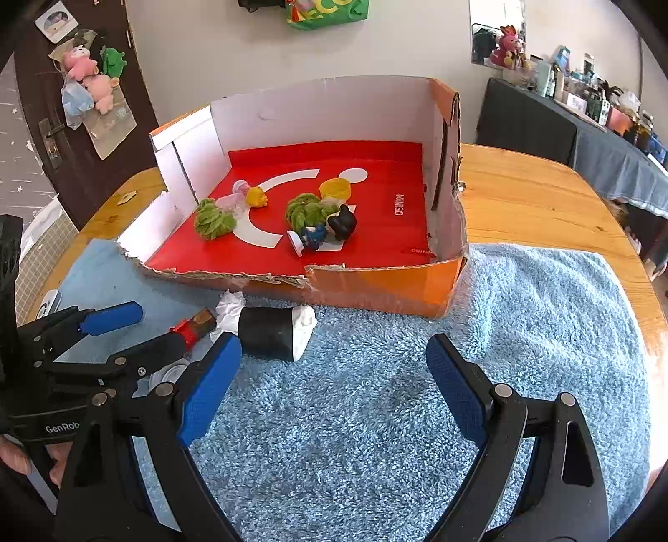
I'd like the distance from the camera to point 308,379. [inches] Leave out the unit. 5.4
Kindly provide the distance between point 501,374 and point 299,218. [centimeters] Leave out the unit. 17.5
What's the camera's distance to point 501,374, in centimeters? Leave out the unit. 11.4
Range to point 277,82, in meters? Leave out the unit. 0.999
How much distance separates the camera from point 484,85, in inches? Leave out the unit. 32.9
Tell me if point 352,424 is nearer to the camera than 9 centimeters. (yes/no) No.
